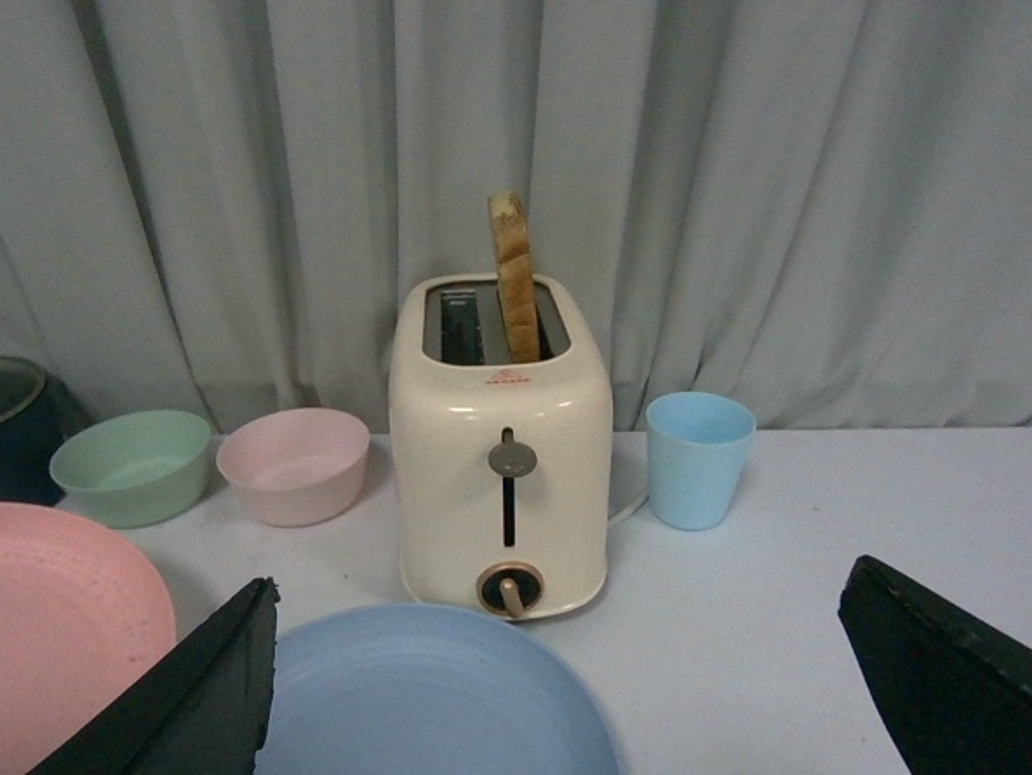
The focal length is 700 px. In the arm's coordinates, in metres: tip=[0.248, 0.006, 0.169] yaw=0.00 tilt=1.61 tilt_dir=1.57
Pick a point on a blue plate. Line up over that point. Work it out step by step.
Blue plate: pixel (442, 734)
Spot straight below the gripper: below the image
Error right in the image ~ -0.034 m
Error up in the image ~ 0.169 m
Image right, in the arm's axes = (cos(yaw), sin(yaw)) = (cos(0.00), sin(0.00)) = (1.000, 0.000)
Image up, in the arm's axes = (-sin(yaw), cos(yaw)) = (0.000, 1.000)
Move = error right * image right + error up * image up = -0.034 * (1.000, 0.000) + 0.169 * (0.000, 1.000) = (-0.034, 0.169) m
Target = tip + move = (0.248, 0.006) + (-0.034, 0.169) = (0.214, 0.175) m
Distance to move = sqrt((-0.034)**2 + 0.169**2) = 0.172 m
Lined up before moving (within 0.02 m)? 0.172 >= 0.02, so no
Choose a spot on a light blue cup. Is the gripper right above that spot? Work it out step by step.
Light blue cup: pixel (700, 457)
Spot straight below the gripper: below the image
Error right in the image ~ 0.136 m
Error up in the image ~ 0.328 m
Image right, in the arm's axes = (cos(yaw), sin(yaw)) = (cos(0.00), sin(0.00)) = (1.000, 0.000)
Image up, in the arm's axes = (-sin(yaw), cos(yaw)) = (0.000, 1.000)
Move = error right * image right + error up * image up = 0.136 * (1.000, 0.000) + 0.328 * (0.000, 1.000) = (0.136, 0.328) m
Target = tip + move = (0.248, 0.006) + (0.136, 0.328) = (0.384, 0.334) m
Distance to move = sqrt(0.136**2 + 0.328**2) = 0.355 m
Lined up (within 0.02 m)? 0.355 >= 0.02, so no
